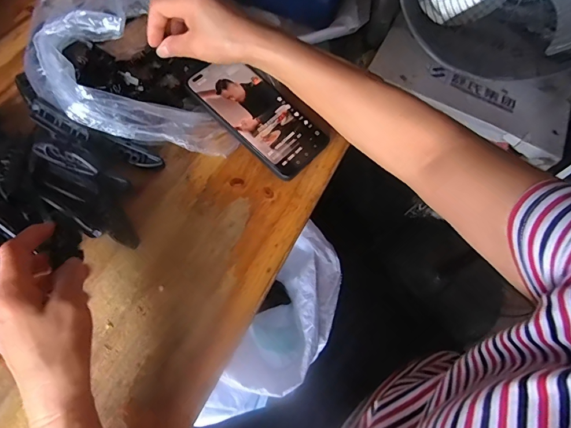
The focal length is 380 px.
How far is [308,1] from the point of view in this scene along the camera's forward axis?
2.807 ft

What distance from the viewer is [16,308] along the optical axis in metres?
0.228

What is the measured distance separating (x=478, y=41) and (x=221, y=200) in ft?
2.759

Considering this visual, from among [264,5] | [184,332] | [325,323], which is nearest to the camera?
[184,332]

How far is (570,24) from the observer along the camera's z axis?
2.339 feet

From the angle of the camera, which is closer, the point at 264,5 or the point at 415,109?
the point at 415,109

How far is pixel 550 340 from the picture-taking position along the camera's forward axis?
0.239 m

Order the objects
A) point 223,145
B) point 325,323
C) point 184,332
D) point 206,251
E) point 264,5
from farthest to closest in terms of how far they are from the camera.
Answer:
point 264,5 > point 325,323 > point 223,145 > point 206,251 > point 184,332

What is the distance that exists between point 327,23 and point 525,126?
498 mm

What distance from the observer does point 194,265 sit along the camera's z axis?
14.01 inches

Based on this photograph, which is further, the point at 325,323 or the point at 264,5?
the point at 264,5

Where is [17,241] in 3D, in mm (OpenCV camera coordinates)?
(-190, 20, 253)

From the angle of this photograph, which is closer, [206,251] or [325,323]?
[206,251]

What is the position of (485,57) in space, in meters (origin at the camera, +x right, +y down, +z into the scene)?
(0.471, -0.371, 0.925)

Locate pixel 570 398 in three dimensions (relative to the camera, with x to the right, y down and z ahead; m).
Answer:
(0.150, 0.098, 0.210)

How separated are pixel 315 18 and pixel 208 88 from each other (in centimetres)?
60.4

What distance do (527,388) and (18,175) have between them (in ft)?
1.447

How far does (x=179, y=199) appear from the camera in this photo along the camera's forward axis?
0.386m

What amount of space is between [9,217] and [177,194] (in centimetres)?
15.1

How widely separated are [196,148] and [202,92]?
0.071 metres

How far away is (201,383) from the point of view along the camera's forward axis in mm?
319

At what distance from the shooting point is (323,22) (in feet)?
3.009

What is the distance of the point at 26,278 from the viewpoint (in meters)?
0.240
